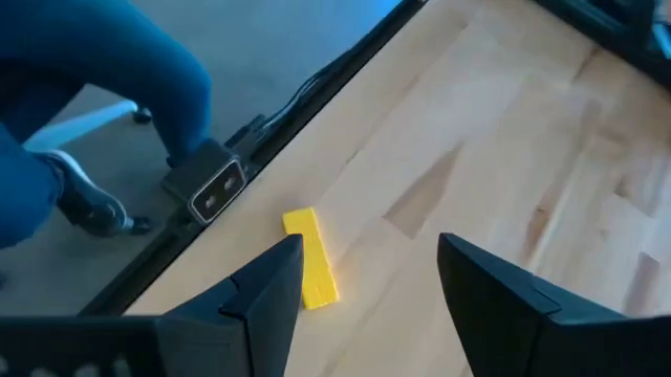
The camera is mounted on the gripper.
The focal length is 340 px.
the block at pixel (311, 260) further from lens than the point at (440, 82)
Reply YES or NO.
NO.
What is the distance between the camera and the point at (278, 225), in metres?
About 0.262 metres from the camera.
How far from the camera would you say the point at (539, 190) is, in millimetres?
It's 320 millimetres away.
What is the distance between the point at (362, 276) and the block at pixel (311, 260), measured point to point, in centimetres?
Roughly 4.2 centimetres.
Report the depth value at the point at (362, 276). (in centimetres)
Roughly 25.6 centimetres from the viewpoint.
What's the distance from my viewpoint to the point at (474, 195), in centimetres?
Somewhere near 30.5 centimetres.
